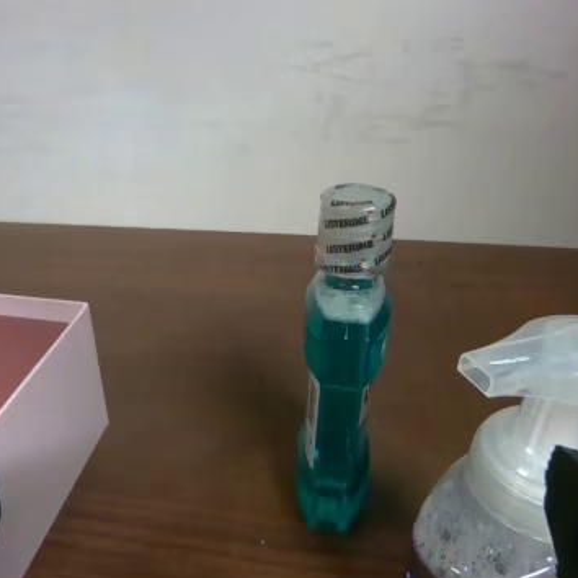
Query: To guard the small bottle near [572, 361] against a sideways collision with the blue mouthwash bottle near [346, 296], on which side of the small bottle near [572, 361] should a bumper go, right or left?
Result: Left
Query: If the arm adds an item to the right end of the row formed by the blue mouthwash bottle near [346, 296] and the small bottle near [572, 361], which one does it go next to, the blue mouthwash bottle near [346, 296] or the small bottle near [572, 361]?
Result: The small bottle
